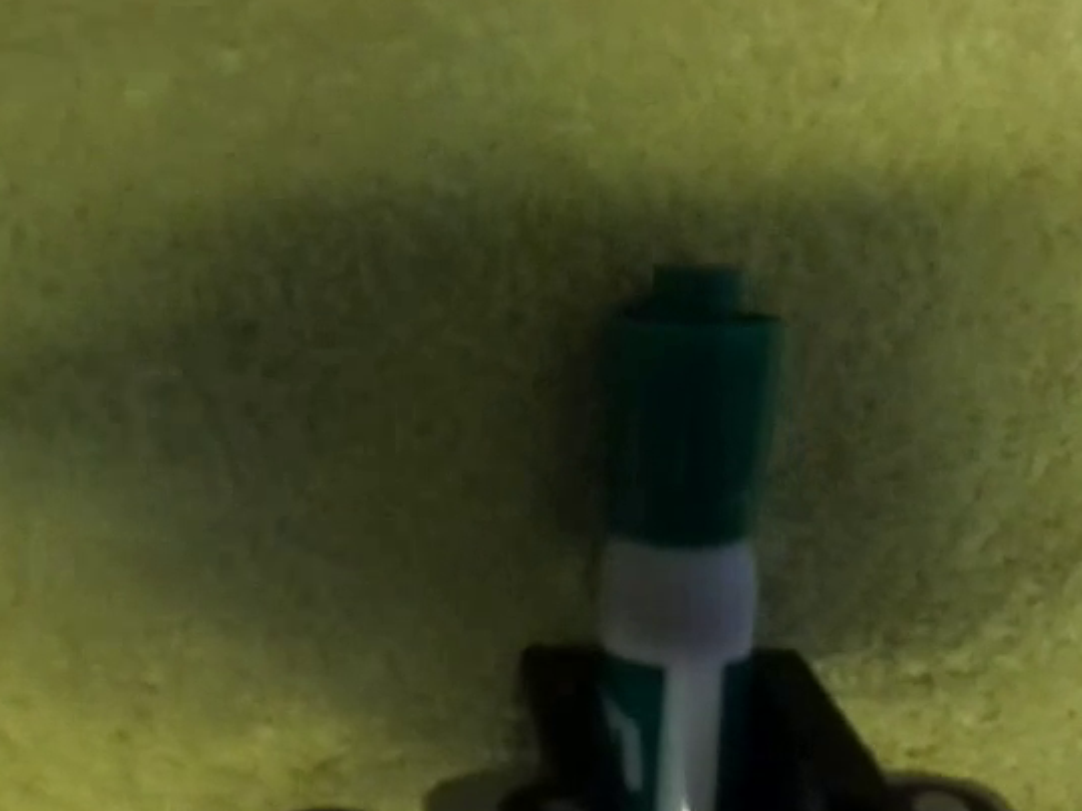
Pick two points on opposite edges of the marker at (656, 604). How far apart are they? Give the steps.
Actual span ≈ 1.6 cm
Edge pixels: (601, 601), (754, 611)
Span in the image = sqrt((754 - 601)^2 + (611 - 601)^2) = 153 px
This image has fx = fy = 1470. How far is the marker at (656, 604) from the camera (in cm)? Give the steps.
Depth = focal length * actual span / span in the image = 1470 * 1.6 / 153 = 15.4 cm
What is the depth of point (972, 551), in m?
0.18
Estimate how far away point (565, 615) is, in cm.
16.8
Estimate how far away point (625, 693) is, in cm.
15.9
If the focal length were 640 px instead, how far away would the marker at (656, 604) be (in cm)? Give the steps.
Depth = focal length * actual span / span in the image = 640 * 1.6 / 153 = 6.7 cm
